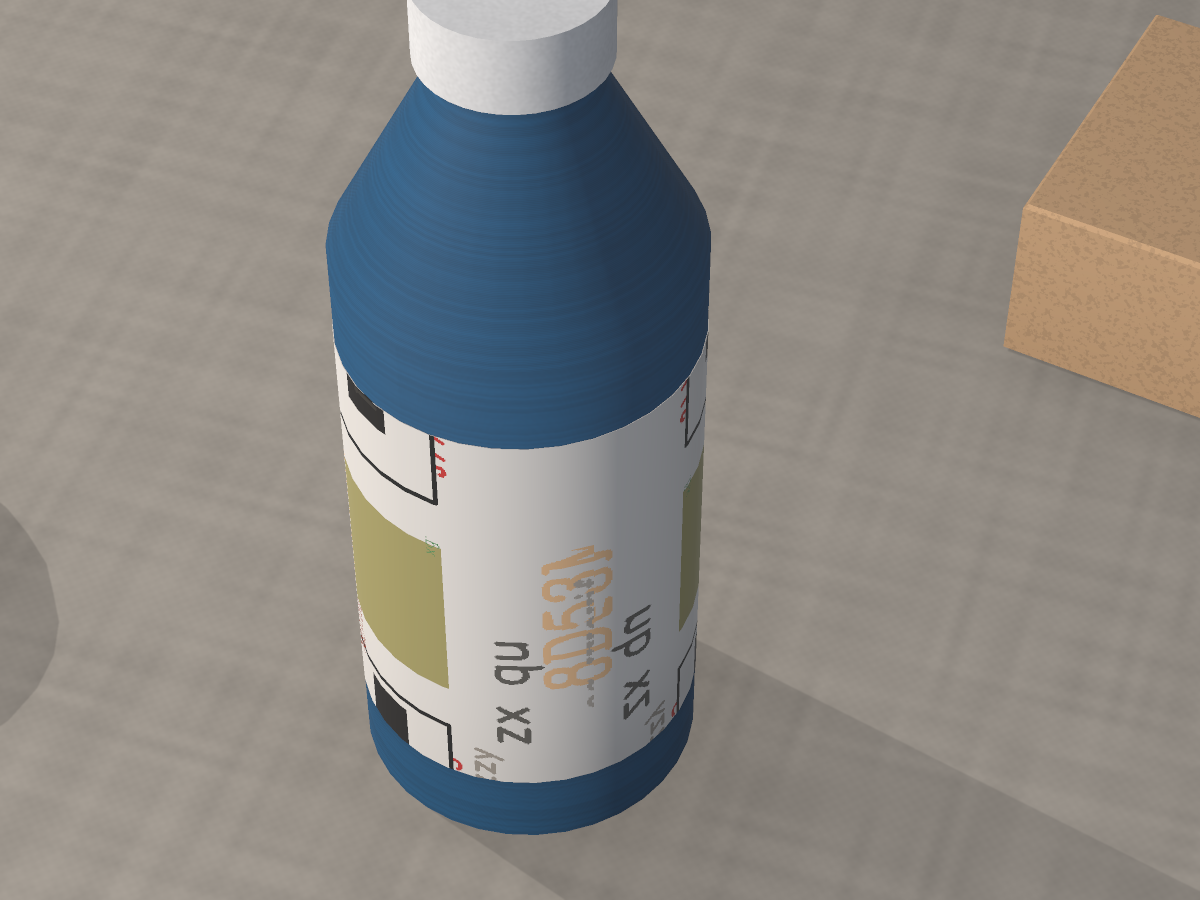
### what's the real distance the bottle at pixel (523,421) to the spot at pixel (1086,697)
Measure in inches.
I get 5.8in.

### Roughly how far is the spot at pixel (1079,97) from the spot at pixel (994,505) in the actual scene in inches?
~5.1in

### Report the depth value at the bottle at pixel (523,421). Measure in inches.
The bottle at pixel (523,421) sits about 16.6in away.

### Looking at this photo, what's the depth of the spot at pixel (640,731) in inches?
The spot at pixel (640,731) sits about 19.1in away.

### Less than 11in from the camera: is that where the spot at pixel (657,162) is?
Nope.

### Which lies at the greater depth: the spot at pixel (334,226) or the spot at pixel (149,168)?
My answer is the spot at pixel (149,168).

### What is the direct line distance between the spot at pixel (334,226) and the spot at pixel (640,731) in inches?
Best guess: 4.3in.

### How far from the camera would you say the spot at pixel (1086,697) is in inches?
The camera is 20.3in from the spot at pixel (1086,697).

